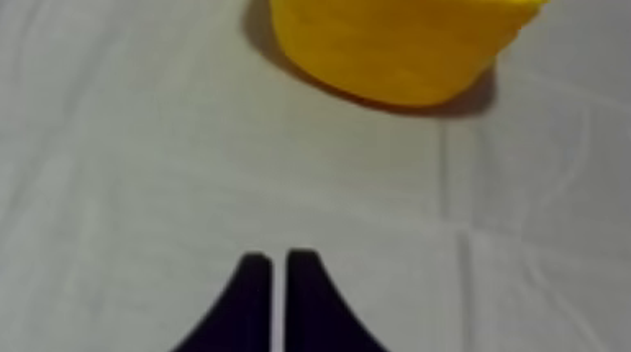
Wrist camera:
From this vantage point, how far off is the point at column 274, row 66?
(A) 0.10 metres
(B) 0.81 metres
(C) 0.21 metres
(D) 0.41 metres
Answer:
(D) 0.41 metres
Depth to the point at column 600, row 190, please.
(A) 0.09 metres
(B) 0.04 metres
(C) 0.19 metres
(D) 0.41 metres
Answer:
(D) 0.41 metres
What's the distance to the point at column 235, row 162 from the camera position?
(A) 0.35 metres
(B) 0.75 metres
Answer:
(A) 0.35 metres
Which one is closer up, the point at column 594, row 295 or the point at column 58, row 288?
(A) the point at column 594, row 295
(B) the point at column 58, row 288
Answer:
(B) the point at column 58, row 288
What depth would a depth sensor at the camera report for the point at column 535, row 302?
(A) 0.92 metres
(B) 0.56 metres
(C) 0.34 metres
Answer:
(C) 0.34 metres
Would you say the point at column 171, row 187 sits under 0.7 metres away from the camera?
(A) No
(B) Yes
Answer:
(B) Yes
